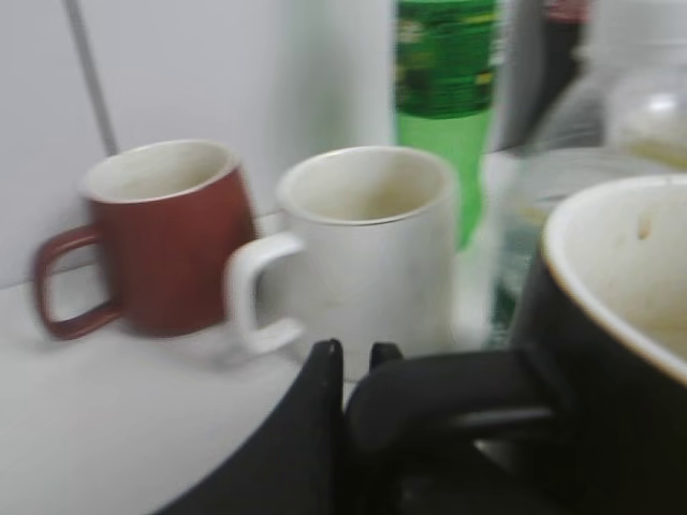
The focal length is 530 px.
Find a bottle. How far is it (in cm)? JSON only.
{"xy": [444, 37], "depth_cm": 26.5}
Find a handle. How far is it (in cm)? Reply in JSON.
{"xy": [75, 327], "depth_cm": 27.2}
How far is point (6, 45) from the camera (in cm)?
29.0
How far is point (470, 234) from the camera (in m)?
0.34
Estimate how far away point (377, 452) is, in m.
0.07
